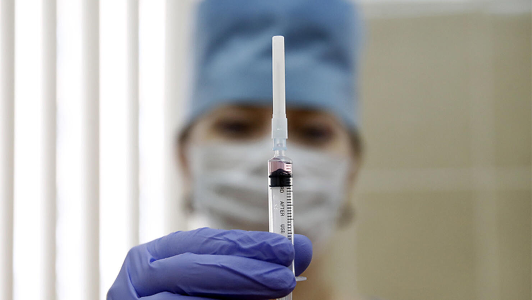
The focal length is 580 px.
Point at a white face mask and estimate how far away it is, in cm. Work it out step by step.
Location: (248, 188)
Edge pixels: (192, 182), (344, 194)
Size in pixels = √((344 - 192)² + (194 - 182)²) = 152 px
Real size ≈ 13.5 cm
Depth = focal length × real size / size in pixels = 580 × 13.5 / 152 = 51.5 cm
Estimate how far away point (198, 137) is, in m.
0.53
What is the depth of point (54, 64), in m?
0.49
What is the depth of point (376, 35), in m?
0.59
